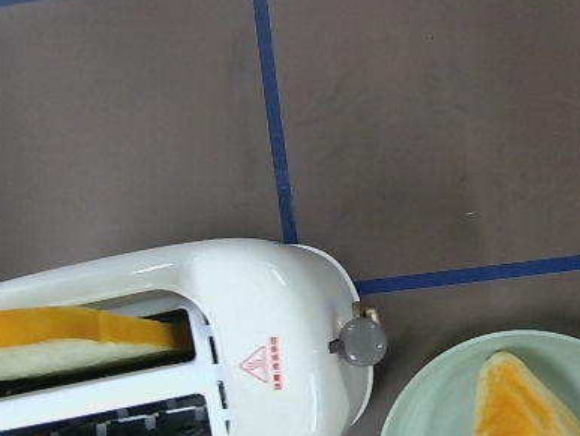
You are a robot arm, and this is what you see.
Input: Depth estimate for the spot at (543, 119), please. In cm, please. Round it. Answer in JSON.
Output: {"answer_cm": 46}
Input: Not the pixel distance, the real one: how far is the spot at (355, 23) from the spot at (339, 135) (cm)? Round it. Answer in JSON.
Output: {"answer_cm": 8}
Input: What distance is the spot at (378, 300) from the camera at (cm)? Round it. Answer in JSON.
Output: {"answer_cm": 48}
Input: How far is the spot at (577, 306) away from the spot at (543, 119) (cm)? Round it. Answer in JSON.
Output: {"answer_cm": 13}
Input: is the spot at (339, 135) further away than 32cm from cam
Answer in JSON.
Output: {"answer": true}
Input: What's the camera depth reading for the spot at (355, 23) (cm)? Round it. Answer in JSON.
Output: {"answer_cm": 49}
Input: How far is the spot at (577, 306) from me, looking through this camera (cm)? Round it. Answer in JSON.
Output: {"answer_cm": 45}
